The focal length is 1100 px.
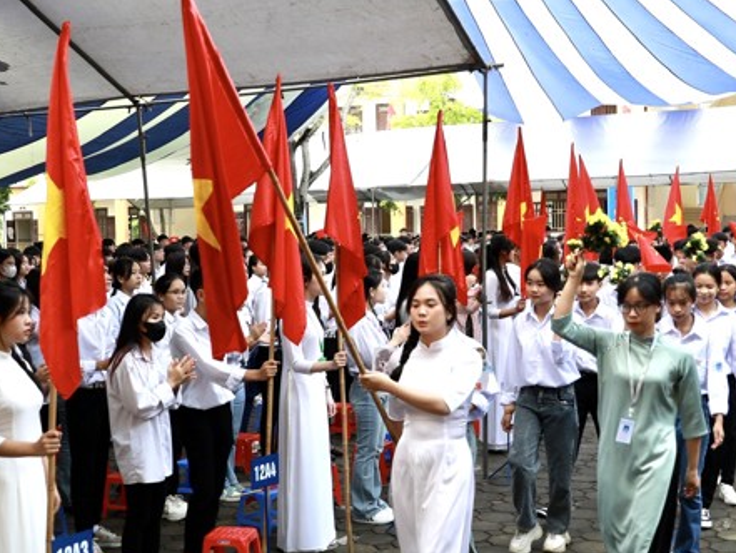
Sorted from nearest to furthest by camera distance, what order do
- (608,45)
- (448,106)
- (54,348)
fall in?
(54,348) → (608,45) → (448,106)

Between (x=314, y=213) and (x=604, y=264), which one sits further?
(x=314, y=213)

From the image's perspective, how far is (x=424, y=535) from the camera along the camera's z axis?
12.9 ft

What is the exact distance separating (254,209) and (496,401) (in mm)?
2959

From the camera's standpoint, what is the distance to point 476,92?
90.6ft

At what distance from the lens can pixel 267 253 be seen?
5.02 meters

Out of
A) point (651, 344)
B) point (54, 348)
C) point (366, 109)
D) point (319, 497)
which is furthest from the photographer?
point (366, 109)

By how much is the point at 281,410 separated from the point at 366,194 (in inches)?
588

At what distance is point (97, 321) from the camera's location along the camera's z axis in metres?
6.01

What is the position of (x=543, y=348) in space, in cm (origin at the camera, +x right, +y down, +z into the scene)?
(87, 36, 548)

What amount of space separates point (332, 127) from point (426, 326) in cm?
225

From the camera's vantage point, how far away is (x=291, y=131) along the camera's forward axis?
45.4 feet

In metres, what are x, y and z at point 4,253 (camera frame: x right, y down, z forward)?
(-2.80, -0.18, 8.45)

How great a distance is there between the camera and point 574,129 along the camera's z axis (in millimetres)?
19129

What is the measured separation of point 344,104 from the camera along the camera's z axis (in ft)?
75.6

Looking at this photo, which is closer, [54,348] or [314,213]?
[54,348]

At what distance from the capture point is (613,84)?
520 inches

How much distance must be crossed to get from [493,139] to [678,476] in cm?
1493

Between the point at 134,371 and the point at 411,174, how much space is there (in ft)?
49.2

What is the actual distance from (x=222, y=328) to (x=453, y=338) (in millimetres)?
988

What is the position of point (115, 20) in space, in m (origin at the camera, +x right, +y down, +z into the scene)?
(-1.57, -1.59, 6.87)

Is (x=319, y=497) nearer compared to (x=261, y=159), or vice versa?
(x=261, y=159)

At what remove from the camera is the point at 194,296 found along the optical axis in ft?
20.1
